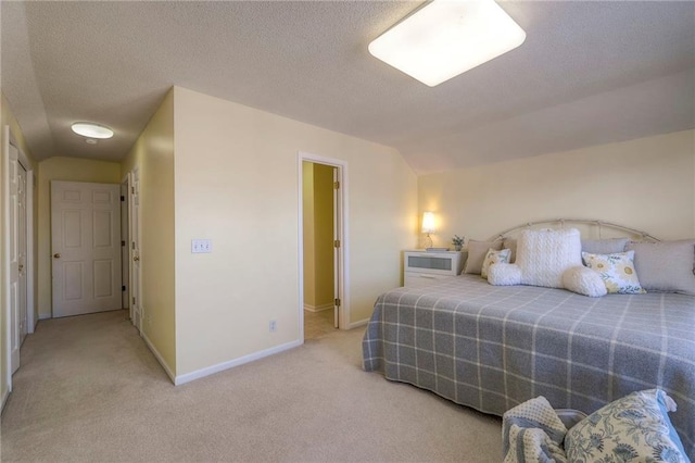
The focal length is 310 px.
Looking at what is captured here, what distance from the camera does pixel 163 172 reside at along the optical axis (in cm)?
267

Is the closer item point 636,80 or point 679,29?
point 679,29

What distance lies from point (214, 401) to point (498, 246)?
10.1 ft

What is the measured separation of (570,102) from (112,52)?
11.5ft

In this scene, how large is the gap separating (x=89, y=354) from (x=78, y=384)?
714 mm

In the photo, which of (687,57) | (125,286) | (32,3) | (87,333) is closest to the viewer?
(32,3)

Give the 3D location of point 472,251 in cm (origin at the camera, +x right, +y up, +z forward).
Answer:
(145, -23, 362)

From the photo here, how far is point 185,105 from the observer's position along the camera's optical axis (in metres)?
2.44

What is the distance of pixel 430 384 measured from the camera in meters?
2.20

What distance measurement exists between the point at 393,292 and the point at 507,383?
98 centimetres

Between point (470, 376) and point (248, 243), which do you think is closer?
point (470, 376)

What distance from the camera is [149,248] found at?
10.1ft

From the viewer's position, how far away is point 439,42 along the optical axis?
171 cm

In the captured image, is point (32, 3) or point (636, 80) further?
point (636, 80)

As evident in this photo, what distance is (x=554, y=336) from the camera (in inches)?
66.3

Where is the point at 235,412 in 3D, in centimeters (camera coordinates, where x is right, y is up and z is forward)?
(-73, -117, 203)

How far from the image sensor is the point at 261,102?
272 centimetres

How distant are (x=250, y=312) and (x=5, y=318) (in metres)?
1.69

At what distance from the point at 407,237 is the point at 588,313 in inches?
105

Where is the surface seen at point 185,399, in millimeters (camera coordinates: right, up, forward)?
(-1135, -1173, 2188)

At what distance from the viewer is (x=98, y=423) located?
1934 mm

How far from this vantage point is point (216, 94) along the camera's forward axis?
254 cm

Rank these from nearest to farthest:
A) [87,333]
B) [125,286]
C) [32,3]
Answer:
[32,3], [87,333], [125,286]
